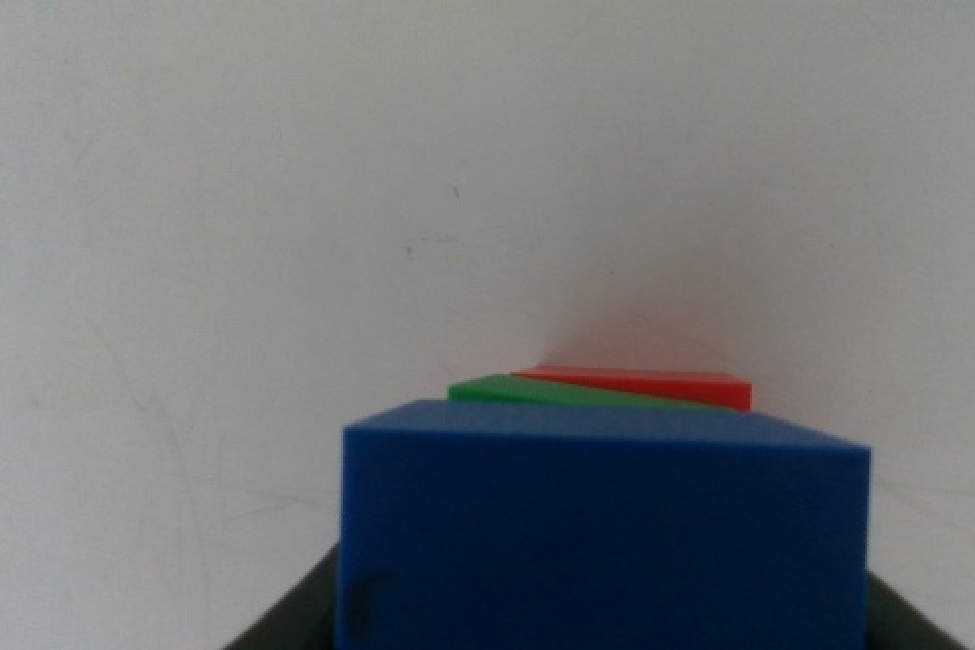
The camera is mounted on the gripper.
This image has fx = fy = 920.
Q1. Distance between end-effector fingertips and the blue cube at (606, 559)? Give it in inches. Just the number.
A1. 1.1

